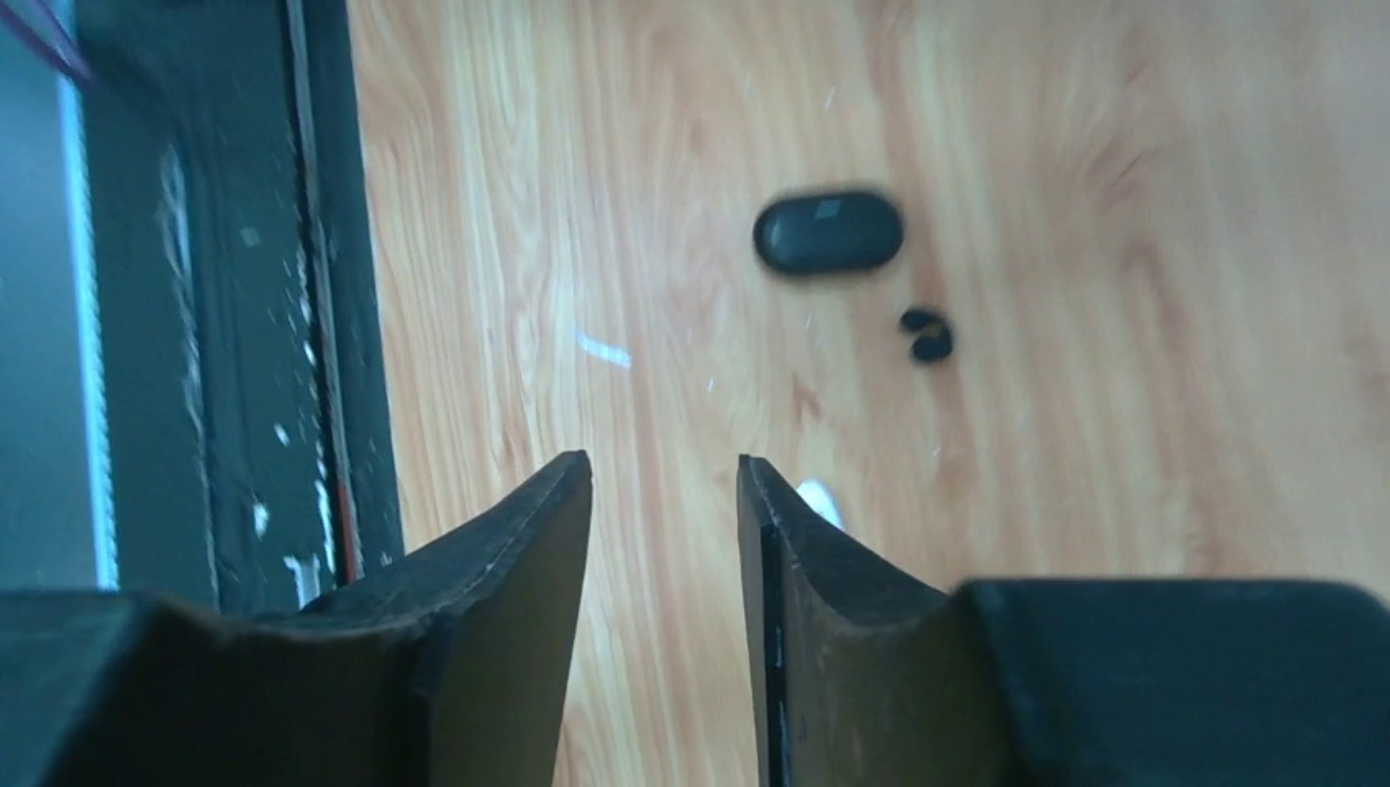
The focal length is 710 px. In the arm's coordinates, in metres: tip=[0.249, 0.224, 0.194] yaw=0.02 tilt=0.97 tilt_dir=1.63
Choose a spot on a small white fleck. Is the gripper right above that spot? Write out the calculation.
Small white fleck: pixel (602, 350)
Going straight down, the gripper lands at: (706, 461)
Offset right in the picture: about -0.050 m
Offset up in the picture: about 0.054 m
Picture right, in the arm's axes = (cos(yaw), sin(yaw)) = (cos(0.02), sin(0.02)) = (1.000, 0.020)
Picture up, in the arm's axes = (-sin(yaw), cos(yaw)) = (-0.020, 1.000)
Move = offset right * picture right + offset up * picture up = -0.050 * (1.000, 0.020) + 0.054 * (-0.020, 1.000) = (-0.051, 0.053) m
New position = tip + move = (0.249, 0.224) + (-0.051, 0.053) = (0.198, 0.277) m
Distance to move = sqrt((-0.051)^2 + 0.053^2) = 0.074 m
Lined up (within 0.02 m)? 0.074 >= 0.02, so no
